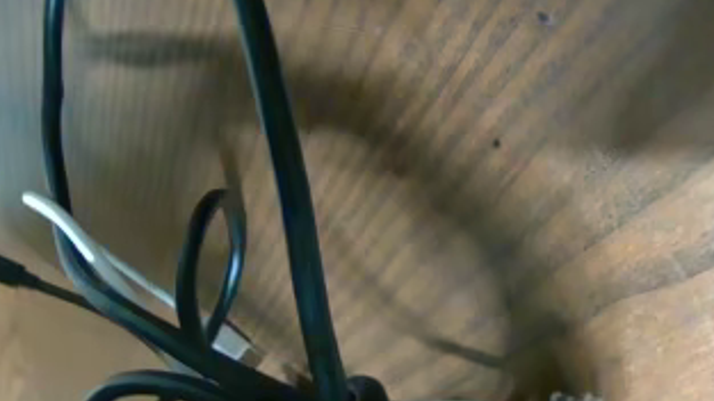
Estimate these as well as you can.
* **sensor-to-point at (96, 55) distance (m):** 0.19
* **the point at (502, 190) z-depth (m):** 0.13
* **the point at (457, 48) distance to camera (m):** 0.12
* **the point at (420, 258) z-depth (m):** 0.16
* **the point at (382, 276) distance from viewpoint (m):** 0.17
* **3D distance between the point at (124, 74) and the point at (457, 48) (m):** 0.10
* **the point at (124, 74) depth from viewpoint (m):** 0.19
